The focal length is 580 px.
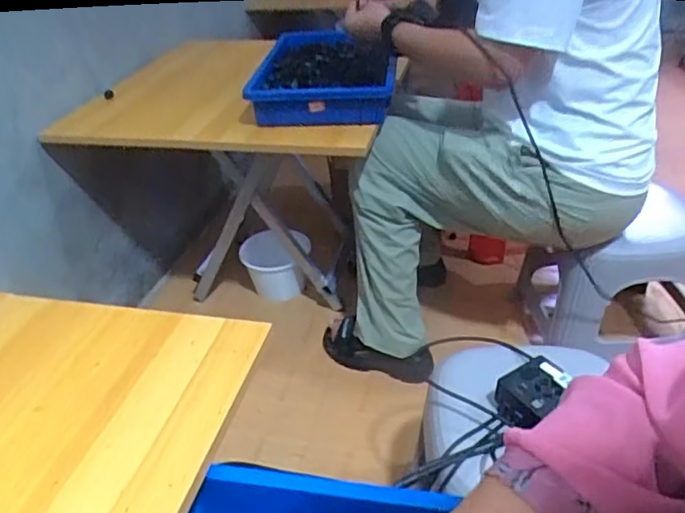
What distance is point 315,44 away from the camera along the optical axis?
121.6cm

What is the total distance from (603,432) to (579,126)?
0.634m

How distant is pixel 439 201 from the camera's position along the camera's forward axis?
1010mm

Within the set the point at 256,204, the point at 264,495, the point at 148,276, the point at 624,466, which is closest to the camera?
the point at 624,466

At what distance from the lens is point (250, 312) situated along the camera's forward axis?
1486 mm

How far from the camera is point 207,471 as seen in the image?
45.3 centimetres

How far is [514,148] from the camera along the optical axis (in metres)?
0.898

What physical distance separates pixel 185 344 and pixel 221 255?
33.92 inches

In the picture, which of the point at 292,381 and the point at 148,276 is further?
the point at 148,276

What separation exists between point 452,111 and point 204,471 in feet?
2.756

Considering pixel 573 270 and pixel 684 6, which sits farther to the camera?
pixel 684 6

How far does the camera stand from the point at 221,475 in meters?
0.451

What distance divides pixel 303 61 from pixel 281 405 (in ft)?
2.360

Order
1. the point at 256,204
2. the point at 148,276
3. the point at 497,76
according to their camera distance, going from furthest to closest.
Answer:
the point at 148,276
the point at 256,204
the point at 497,76

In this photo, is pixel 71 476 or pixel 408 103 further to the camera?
pixel 408 103

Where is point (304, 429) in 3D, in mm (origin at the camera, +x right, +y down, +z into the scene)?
(-72, 330, 1100)

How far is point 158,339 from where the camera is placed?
0.565 meters

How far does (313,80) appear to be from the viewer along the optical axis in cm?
118.6

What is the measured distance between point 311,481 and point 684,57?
2.250 metres

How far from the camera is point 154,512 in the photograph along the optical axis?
0.417 meters

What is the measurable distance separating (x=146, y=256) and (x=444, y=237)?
2.437 ft

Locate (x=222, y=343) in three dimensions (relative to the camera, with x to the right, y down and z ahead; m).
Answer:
(-0.114, 0.083, 0.551)

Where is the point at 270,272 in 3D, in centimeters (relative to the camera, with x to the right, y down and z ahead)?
(-17.4, 3.7, 139.2)
